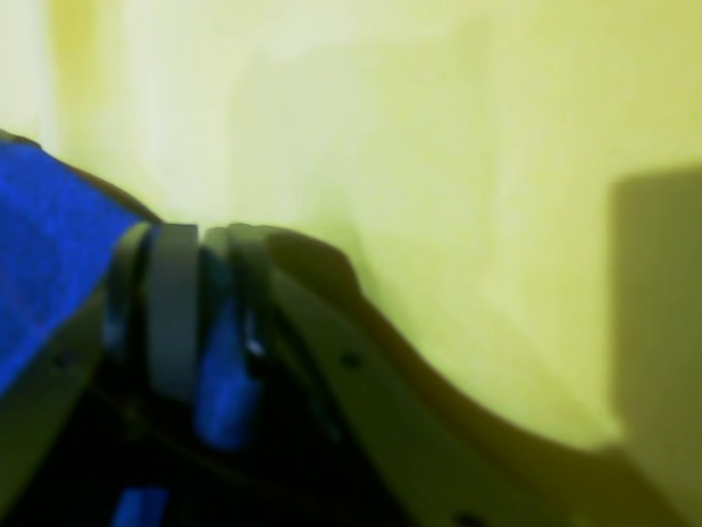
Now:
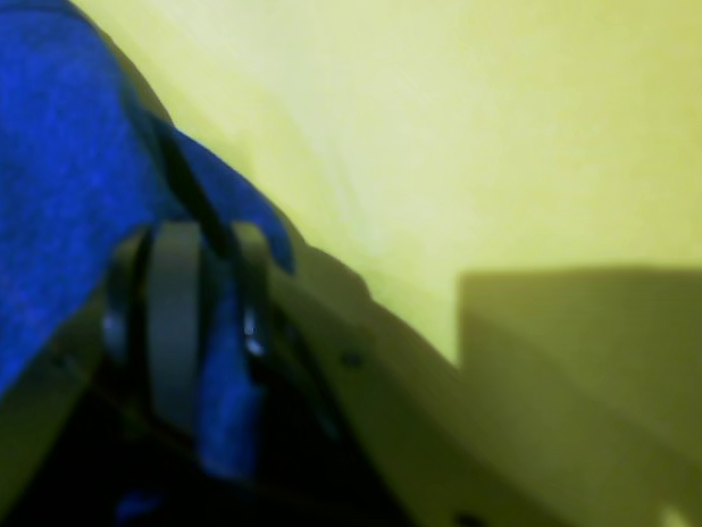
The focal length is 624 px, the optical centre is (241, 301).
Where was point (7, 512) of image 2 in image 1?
on the gripper
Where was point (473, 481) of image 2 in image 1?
on the gripper
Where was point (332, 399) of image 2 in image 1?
on the gripper
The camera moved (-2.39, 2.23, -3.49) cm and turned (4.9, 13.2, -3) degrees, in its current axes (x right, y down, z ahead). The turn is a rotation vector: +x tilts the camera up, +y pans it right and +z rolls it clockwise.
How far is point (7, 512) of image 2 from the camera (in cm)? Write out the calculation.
Match in image 1: it moves with the camera, so can't triangulate
Depth by eye ≈ 6.3 cm
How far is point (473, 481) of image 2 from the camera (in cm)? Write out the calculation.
Match in image 1: it moves with the camera, so can't triangulate
Depth by eye ≈ 6.9 cm
